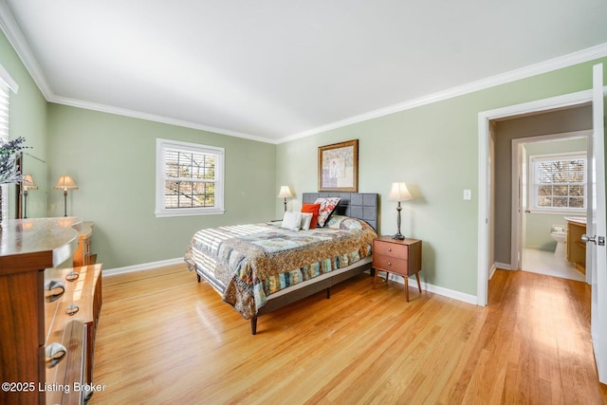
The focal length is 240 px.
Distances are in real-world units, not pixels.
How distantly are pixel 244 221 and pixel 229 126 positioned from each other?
1878mm

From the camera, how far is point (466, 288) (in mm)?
2746

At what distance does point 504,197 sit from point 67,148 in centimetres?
651

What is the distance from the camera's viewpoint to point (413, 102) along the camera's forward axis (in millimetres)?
3137

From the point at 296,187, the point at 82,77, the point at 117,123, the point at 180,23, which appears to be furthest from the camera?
the point at 296,187

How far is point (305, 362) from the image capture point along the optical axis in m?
1.75

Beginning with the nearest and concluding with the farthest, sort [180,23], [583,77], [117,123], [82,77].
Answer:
[180,23]
[583,77]
[82,77]
[117,123]

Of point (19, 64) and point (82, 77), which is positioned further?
point (82, 77)

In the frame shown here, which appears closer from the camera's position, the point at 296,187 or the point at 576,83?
the point at 576,83

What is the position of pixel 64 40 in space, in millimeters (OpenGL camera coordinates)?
(-1989, 1347, -1978)

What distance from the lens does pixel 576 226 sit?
3.85m

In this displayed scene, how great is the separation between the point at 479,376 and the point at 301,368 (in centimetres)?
122

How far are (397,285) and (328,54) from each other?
2.84 meters

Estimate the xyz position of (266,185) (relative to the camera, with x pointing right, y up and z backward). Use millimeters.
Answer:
(-831, 379, -5281)

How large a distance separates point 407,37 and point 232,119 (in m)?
2.83

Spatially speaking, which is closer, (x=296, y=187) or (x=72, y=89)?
(x=72, y=89)

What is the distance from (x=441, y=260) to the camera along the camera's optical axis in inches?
116

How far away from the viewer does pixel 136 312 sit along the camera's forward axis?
7.92ft

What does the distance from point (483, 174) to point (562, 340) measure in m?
1.59

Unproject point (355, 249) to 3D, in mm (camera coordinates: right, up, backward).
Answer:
(653, -599, -3008)

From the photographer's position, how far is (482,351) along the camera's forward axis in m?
1.87

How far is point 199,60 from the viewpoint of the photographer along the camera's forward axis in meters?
2.23

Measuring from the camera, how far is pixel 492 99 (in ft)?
8.42
